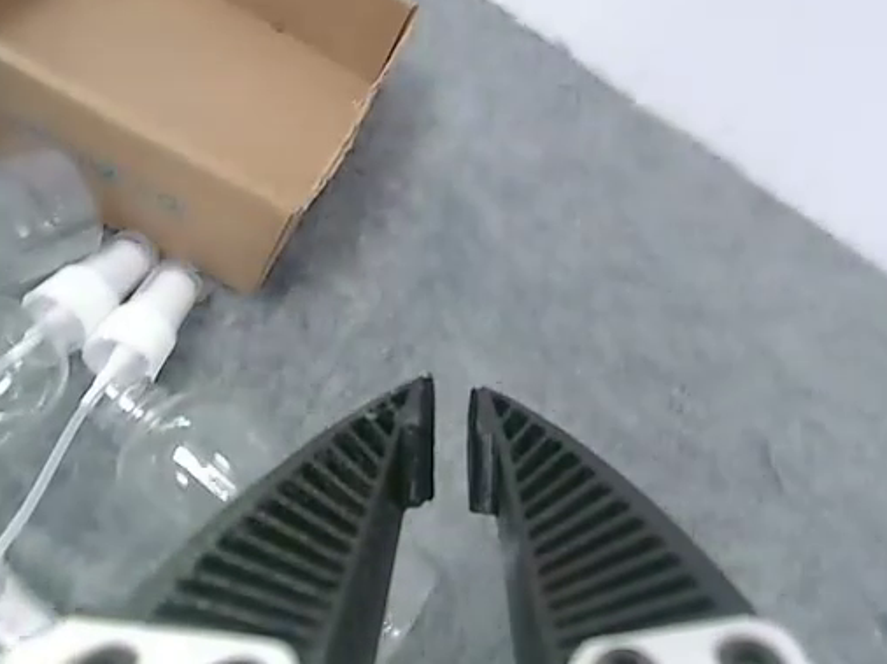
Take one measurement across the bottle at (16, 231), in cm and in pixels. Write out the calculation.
Actual size ≈ 4.3 cm
Opposite edges: (12, 151), (19, 286)
Size in the image = √((19 - 12)² + (286 - 151)²) = 135 px
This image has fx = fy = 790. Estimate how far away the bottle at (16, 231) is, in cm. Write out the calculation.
Depth = focal length · actual size / size in the image = 790 · 4.3 / 135 = 25.2 cm
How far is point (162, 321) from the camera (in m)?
0.263
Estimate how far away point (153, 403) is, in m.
0.261
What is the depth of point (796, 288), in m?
0.491
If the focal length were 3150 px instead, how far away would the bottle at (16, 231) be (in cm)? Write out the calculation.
Depth = focal length · actual size / size in the image = 3150 · 4.3 / 135 = 100.3 cm
